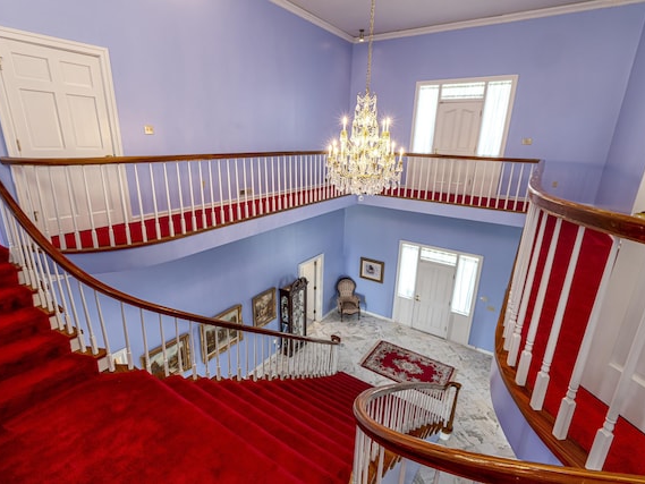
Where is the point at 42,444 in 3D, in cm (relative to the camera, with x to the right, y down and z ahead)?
(-170, 123, 200)

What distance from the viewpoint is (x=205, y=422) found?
2.23 meters

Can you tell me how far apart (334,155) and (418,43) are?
184 inches

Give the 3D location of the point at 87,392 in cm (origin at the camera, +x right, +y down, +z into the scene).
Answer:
(-176, 114, 247)

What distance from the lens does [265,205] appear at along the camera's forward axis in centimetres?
517

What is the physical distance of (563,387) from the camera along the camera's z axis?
1504mm

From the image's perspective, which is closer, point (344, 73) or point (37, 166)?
point (37, 166)

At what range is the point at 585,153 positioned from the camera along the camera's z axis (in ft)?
18.6

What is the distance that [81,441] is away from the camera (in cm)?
204

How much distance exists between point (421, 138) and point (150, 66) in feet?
17.8

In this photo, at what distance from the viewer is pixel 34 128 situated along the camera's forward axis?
355cm

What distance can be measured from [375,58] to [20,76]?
6.40m

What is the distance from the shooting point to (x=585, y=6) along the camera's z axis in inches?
206

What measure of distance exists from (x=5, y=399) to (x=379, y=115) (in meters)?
7.47

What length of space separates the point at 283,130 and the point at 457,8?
12.5 ft

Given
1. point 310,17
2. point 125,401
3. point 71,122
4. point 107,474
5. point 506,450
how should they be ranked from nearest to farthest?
1. point 107,474
2. point 125,401
3. point 71,122
4. point 506,450
5. point 310,17

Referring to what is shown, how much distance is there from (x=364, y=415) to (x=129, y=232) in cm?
327

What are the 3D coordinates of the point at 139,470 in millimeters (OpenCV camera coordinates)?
(-1039, 1308, 1868)

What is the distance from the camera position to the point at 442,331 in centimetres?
775

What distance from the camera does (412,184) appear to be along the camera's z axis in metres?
6.72

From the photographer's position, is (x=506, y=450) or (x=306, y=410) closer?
(x=306, y=410)

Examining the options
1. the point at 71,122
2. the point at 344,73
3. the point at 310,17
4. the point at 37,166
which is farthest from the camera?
the point at 344,73

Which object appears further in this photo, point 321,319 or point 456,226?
point 321,319
